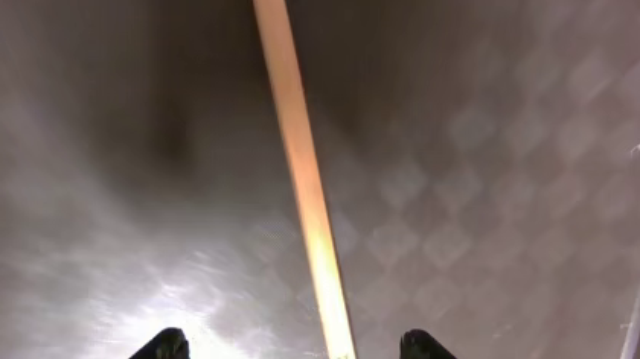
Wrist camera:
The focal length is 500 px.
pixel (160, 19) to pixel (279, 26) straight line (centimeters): 3.0
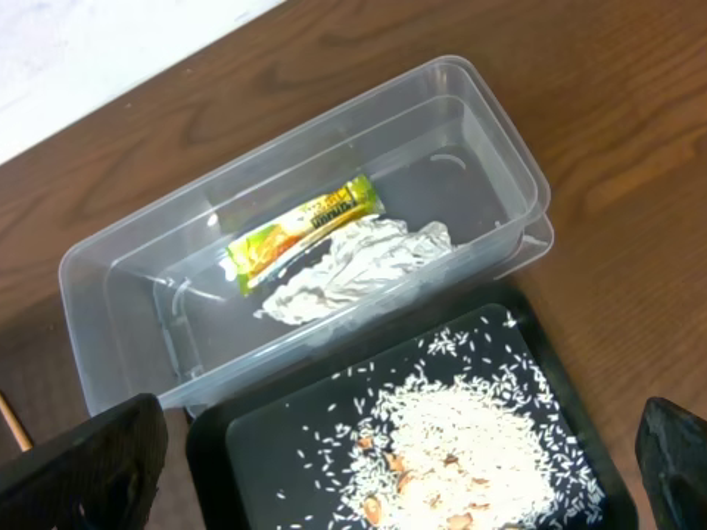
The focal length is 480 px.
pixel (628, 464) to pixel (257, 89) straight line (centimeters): 45.0
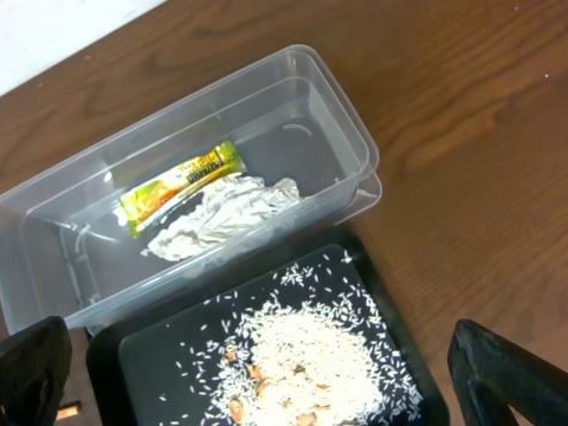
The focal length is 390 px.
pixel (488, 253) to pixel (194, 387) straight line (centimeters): 29.6
